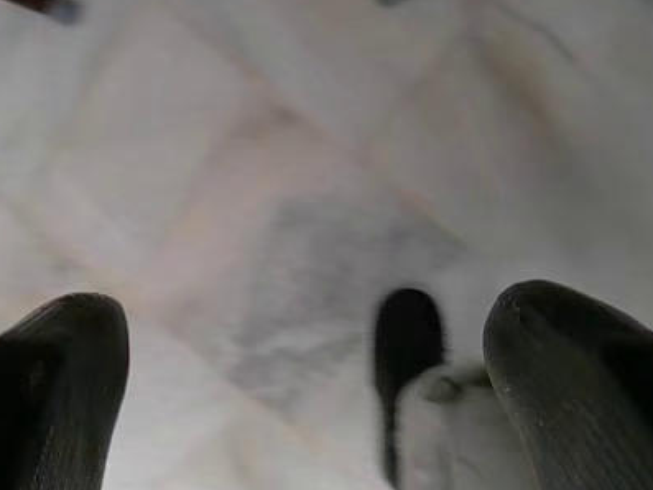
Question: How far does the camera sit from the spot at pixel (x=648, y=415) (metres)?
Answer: 0.067

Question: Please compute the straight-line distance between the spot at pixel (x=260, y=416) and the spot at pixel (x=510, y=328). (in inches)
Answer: 23.0

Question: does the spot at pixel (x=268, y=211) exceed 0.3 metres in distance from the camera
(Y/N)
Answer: Y

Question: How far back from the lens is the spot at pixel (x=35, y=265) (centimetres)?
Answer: 65.5

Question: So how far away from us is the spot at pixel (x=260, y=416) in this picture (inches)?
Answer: 25.7

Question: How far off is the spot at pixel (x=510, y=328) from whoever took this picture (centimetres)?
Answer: 9.8

